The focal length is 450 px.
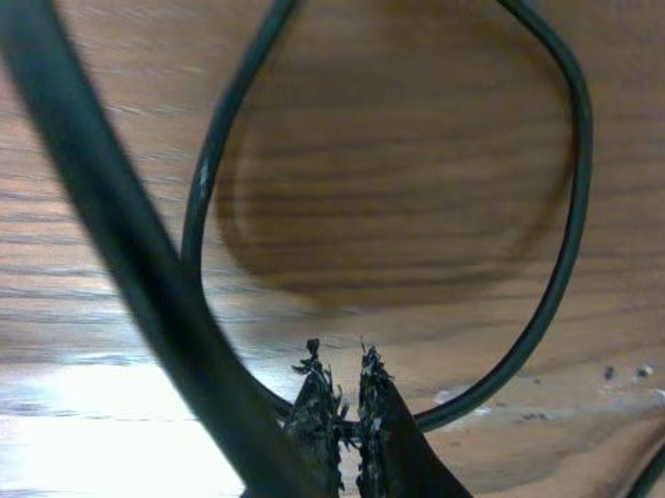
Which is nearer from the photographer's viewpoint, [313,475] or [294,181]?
[313,475]

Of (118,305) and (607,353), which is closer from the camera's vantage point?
(118,305)

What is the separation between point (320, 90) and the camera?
0.386 ft

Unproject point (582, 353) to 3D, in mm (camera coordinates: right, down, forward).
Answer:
(79, 33, 141)

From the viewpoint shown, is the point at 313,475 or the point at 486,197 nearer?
the point at 313,475

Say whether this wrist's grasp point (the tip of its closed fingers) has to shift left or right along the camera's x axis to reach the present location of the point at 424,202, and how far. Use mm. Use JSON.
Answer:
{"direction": "right", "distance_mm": 25}

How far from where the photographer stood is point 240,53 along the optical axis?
0.372ft

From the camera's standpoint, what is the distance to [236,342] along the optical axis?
12.5 cm

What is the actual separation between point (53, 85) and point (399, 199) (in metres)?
0.091

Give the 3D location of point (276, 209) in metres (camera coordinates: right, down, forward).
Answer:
(-0.015, -0.011, 0.121)

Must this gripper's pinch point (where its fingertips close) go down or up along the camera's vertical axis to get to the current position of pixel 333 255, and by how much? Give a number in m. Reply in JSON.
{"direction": "up", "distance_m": 0.033}

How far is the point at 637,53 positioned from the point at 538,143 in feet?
0.130

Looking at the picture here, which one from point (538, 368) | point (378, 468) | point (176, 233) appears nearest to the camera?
point (378, 468)

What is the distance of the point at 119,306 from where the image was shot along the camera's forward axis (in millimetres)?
119

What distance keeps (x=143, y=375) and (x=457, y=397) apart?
0.301 feet

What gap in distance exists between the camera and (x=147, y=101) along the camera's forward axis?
11.2cm

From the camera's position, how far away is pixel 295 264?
0.124 m

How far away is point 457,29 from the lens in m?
0.120

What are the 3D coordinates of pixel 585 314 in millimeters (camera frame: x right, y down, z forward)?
(79, 21, 139)

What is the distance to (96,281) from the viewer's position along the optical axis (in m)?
0.117

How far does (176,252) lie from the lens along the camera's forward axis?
11.8 centimetres

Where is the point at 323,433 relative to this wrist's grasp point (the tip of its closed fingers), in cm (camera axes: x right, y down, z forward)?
(-0.2, -0.5, -2.3)

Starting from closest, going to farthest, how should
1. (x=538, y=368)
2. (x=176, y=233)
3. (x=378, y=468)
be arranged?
(x=378, y=468), (x=176, y=233), (x=538, y=368)

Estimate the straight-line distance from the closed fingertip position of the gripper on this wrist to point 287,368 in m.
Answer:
0.036

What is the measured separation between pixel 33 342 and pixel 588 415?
0.167m

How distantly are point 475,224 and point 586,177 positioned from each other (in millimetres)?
37

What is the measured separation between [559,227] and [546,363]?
43mm
